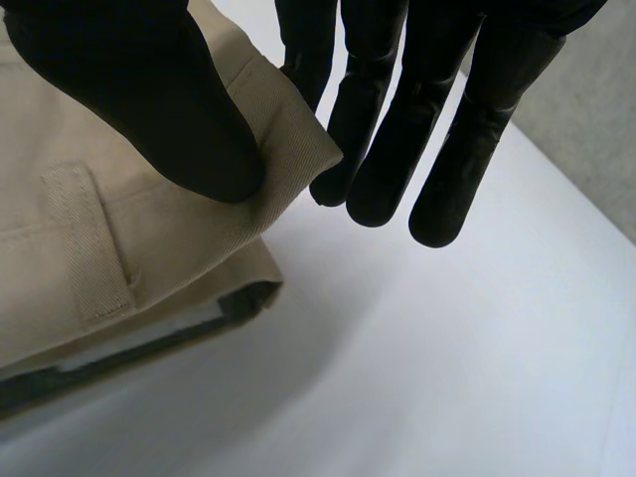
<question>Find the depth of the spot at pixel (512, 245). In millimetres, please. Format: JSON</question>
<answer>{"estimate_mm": 380}</answer>
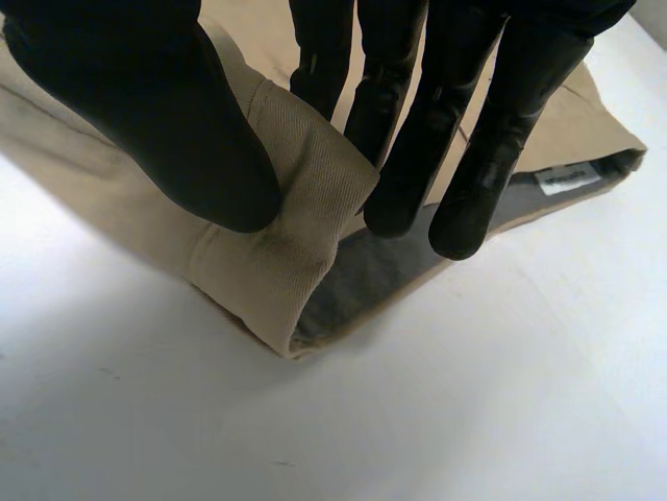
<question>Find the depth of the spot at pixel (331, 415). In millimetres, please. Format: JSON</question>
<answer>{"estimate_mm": 155}</answer>
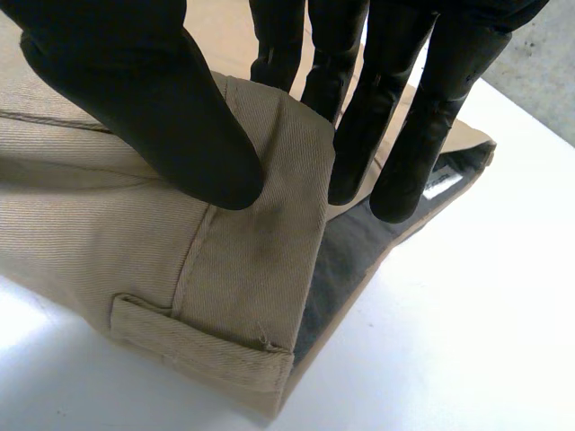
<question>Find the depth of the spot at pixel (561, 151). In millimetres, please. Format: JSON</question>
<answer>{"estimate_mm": 511}</answer>
